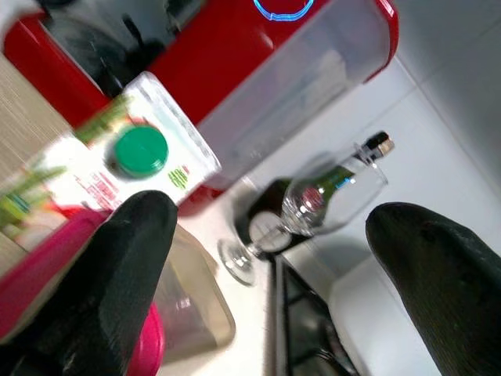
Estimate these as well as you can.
Do you know how wide the green cap near [142, 151] is? Report lengths in mm.
Answer:
27 mm
The green cap near [142, 151] to the dark bottle near [262, 223], how far? Report lengths in mm.
Answer:
274 mm
Find the distance between the dark bottle near [262, 223] and the camera. Report lengths in mm.
Answer:
422 mm
